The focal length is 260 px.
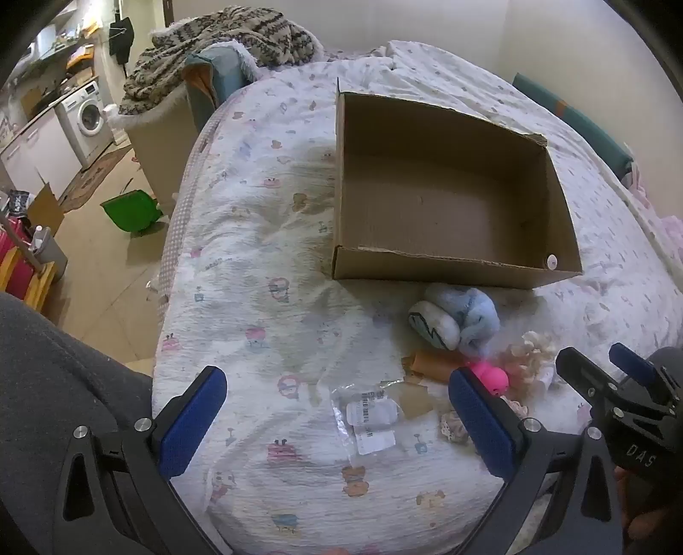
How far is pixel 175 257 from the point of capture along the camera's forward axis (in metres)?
0.306

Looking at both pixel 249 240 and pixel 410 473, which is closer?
pixel 410 473

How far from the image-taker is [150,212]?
852 millimetres

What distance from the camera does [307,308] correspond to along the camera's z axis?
23.9cm

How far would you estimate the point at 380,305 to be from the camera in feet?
0.820

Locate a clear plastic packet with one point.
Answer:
[372, 414]

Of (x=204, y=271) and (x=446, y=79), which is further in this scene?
(x=446, y=79)

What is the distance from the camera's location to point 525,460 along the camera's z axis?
4.6 cm

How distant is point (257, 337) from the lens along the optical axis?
232 mm

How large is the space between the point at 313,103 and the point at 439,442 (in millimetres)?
649

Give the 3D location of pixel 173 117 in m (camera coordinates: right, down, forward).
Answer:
(-0.446, -0.468, 0.489)

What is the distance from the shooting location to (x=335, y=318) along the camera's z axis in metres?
0.238

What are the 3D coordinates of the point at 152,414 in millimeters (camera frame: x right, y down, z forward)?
(-164, 109, 170)

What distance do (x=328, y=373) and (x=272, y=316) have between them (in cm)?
7.4

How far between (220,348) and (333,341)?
105 mm

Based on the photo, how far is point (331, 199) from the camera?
1.075 feet

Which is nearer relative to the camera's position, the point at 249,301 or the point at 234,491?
the point at 234,491

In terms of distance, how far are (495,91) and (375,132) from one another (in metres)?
1.114
